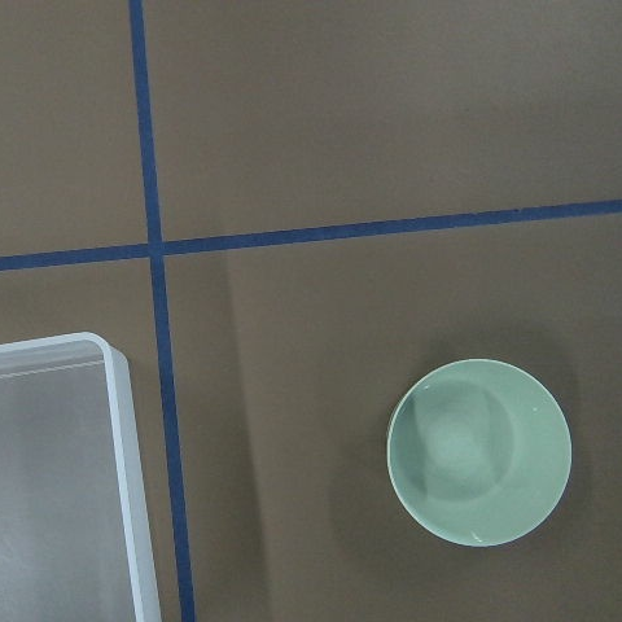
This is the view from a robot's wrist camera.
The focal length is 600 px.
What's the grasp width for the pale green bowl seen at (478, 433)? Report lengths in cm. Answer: 11.5 centimeters
